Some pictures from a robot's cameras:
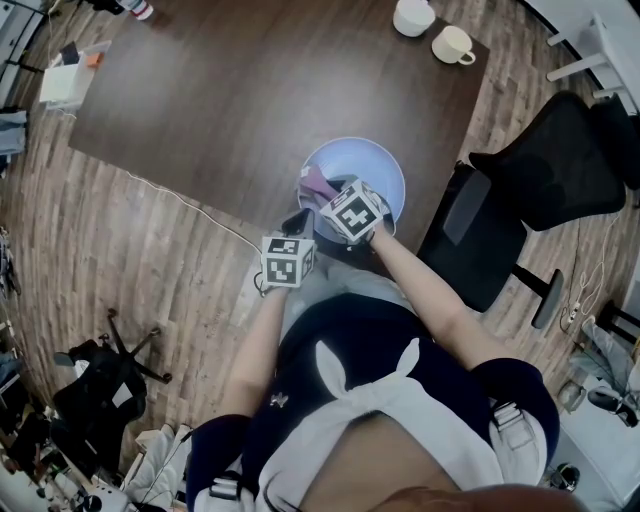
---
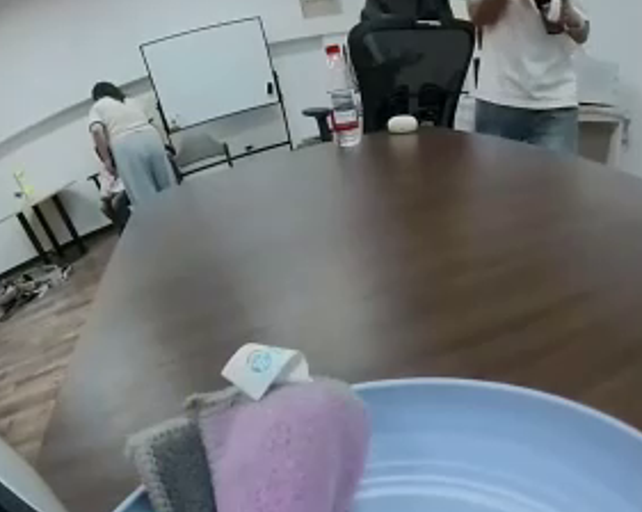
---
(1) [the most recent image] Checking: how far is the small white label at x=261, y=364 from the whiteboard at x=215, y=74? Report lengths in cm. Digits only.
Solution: 415
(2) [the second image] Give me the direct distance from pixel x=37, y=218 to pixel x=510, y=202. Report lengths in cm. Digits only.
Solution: 447
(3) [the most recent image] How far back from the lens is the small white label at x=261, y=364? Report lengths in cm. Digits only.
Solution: 11
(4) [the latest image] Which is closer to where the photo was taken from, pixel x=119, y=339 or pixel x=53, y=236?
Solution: pixel x=119, y=339
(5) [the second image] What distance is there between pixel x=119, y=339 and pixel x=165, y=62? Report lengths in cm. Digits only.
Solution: 401
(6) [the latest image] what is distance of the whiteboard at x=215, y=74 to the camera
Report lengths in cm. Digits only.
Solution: 361
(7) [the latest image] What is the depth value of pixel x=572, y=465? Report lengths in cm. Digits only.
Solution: 11
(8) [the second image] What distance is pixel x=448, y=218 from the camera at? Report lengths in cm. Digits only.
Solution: 38
